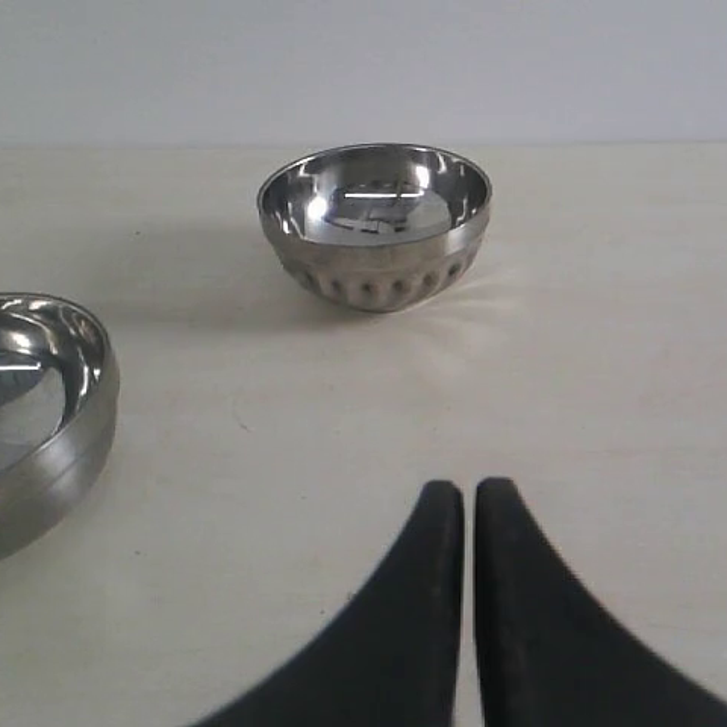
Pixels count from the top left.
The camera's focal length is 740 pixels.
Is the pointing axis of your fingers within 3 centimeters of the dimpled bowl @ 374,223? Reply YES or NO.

NO

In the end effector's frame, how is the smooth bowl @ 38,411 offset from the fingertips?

20.9 centimeters left / 9.2 centimeters down / 23.2 centimeters forward

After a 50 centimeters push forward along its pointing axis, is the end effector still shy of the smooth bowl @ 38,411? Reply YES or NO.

NO

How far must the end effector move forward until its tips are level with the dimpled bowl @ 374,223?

35.9 centimeters

